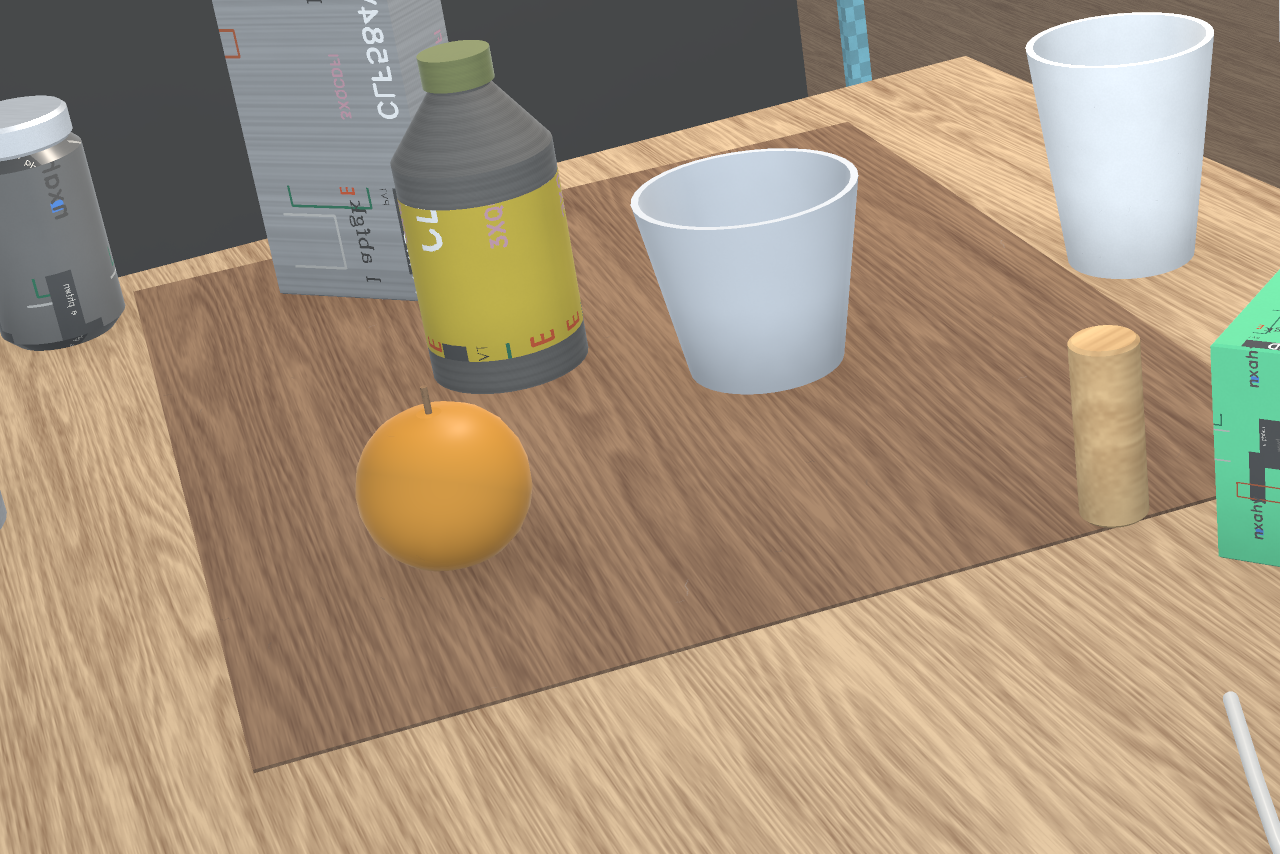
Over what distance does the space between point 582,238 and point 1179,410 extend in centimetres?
35.7

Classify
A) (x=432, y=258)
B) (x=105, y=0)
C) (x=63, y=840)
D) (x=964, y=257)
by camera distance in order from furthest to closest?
(x=105, y=0) > (x=964, y=257) > (x=432, y=258) > (x=63, y=840)

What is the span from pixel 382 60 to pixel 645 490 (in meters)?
0.271

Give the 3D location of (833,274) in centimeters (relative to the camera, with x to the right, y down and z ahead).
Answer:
(7.6, -6.0, 86.5)

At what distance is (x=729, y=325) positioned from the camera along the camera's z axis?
2.833 feet

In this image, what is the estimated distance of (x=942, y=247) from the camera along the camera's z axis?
0.994m

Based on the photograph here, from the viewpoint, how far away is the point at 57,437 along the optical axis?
95.0cm

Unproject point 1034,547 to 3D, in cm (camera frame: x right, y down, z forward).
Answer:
(13.3, 4.0, 73.7)

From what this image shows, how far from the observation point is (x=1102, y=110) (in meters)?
0.895

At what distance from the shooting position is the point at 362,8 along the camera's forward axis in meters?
0.968

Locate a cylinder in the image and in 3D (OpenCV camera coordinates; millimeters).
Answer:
[1109,425], at (155, 0, 724)

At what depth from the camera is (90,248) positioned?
1.035m

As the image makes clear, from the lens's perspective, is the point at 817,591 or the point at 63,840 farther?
the point at 817,591

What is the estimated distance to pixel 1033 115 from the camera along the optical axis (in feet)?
3.759

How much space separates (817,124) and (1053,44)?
0.255m

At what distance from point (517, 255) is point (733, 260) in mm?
100

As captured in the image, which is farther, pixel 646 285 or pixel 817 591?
pixel 646 285

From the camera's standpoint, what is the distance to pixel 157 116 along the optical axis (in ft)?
4.498
